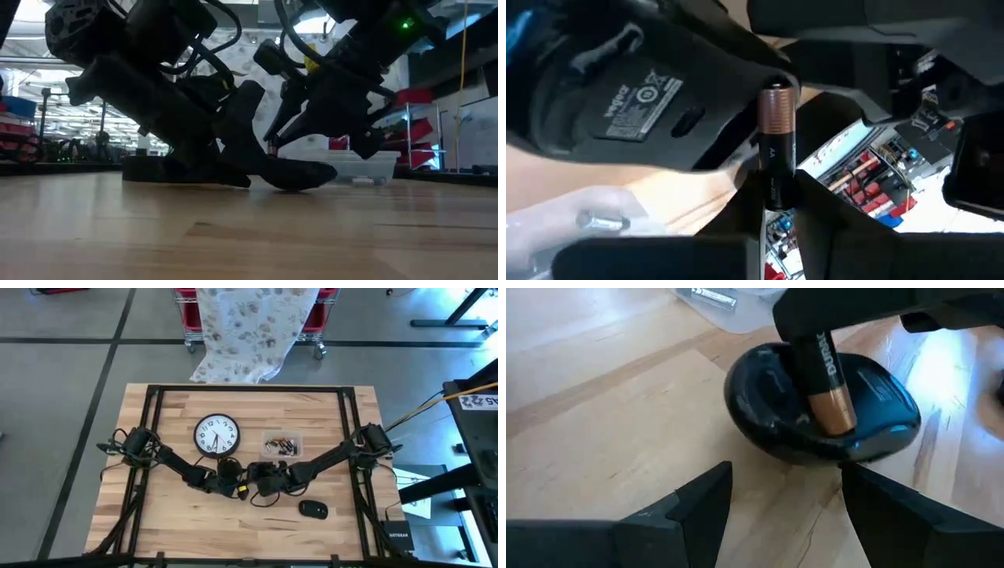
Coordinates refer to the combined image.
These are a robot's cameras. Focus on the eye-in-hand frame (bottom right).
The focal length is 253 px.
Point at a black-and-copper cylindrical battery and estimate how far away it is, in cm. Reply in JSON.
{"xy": [826, 385], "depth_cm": 9.5}
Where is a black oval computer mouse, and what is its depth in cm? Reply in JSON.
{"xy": [767, 419], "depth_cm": 9.5}
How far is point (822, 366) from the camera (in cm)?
9.3
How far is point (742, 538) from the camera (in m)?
0.105
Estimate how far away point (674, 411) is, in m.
0.134
